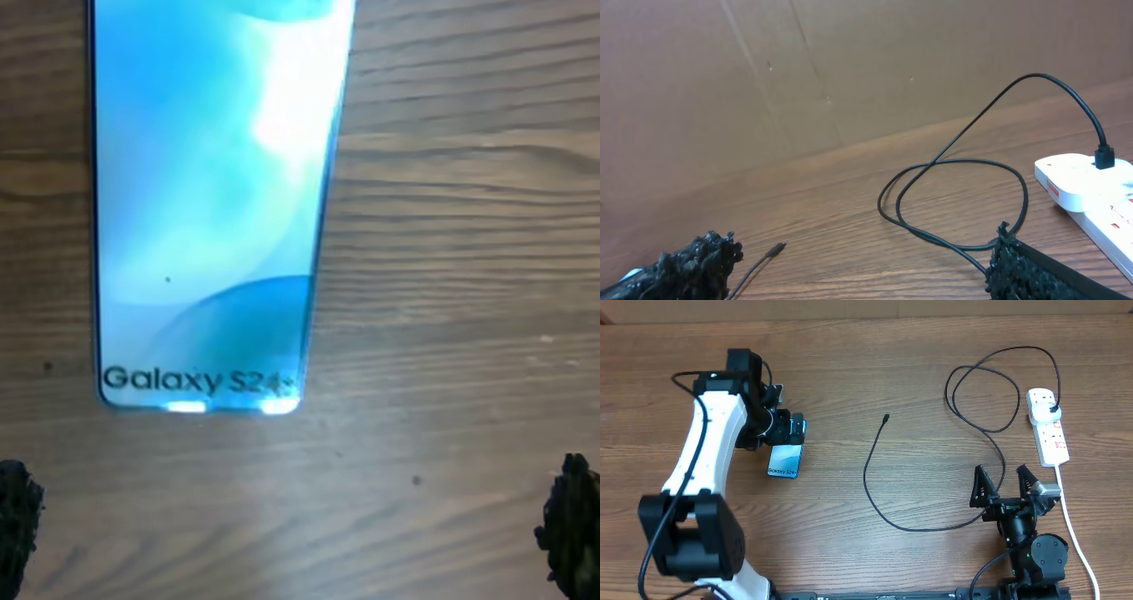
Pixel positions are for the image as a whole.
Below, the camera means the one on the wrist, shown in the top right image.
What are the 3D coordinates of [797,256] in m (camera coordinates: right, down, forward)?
(-0.091, 0.149, 0.371)

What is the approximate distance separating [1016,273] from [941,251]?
24.4cm

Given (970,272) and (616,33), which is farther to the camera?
(616,33)

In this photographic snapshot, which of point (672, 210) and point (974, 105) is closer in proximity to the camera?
point (974, 105)

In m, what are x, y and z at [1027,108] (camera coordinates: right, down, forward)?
(0.330, -0.081, 0.542)

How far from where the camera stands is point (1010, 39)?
1.726 ft

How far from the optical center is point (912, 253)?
1.048 feet

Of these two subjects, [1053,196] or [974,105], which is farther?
[974,105]

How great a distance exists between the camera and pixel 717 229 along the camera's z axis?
0.500 meters

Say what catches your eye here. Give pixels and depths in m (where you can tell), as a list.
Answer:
- brown cardboard wall [808,67]: 0.593 m
- cable [964,160]

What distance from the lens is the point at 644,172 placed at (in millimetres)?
770

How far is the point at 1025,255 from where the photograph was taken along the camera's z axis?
7.7cm

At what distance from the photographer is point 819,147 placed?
0.675 metres

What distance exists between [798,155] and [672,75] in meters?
0.350

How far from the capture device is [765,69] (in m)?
0.605

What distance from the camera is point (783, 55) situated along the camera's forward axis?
0.588 m

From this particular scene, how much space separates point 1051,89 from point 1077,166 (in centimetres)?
35.3

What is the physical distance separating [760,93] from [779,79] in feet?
0.200
